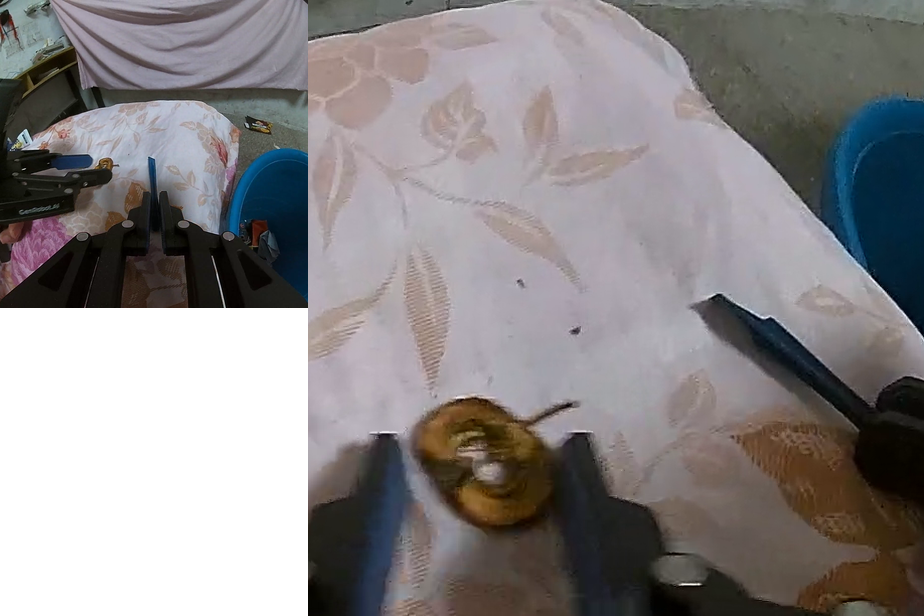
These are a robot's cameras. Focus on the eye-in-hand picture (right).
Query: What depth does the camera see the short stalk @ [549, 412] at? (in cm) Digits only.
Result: 12.6
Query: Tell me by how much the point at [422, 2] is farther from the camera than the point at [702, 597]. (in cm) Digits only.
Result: 86.7
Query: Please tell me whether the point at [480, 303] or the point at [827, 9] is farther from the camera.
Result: point at [827, 9]
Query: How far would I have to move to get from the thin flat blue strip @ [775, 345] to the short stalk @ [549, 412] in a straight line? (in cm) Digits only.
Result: 5.4
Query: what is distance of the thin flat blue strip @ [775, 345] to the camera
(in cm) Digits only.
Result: 14.0
